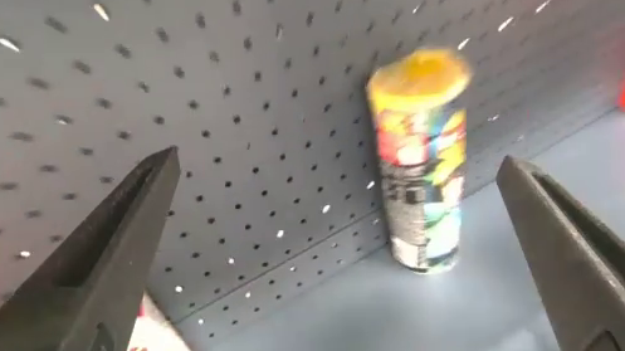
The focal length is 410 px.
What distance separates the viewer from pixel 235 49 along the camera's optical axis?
0.921 feet

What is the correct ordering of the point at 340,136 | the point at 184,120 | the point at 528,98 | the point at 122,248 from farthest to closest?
the point at 528,98 > the point at 340,136 > the point at 184,120 > the point at 122,248

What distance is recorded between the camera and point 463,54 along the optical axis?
0.392m

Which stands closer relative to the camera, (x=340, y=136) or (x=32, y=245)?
(x=32, y=245)

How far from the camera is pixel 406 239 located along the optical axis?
0.409 meters

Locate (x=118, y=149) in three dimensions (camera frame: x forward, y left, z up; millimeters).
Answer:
(272, 129, 18)

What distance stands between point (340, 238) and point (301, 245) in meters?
0.046

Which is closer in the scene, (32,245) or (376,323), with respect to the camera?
(32,245)

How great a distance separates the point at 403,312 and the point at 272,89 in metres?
0.251

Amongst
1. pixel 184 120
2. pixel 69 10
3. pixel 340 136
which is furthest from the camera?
pixel 340 136

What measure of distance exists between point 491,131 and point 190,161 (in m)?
0.346

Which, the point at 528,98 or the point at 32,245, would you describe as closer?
the point at 32,245

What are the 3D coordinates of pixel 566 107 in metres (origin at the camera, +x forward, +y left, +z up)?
(0.535, -0.327, 0.087)

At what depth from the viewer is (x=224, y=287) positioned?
1.237 feet

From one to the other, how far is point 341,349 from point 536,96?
0.364 meters

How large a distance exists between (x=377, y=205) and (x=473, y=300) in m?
0.131

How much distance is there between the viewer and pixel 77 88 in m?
0.243

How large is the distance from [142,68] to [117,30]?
25mm

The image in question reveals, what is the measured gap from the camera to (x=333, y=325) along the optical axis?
1.323ft

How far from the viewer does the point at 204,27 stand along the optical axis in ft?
0.865

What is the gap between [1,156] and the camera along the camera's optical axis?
0.238 m

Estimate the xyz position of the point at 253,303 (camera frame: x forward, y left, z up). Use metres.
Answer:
(0.406, 0.059, -0.129)

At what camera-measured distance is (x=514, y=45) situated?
16.68 inches
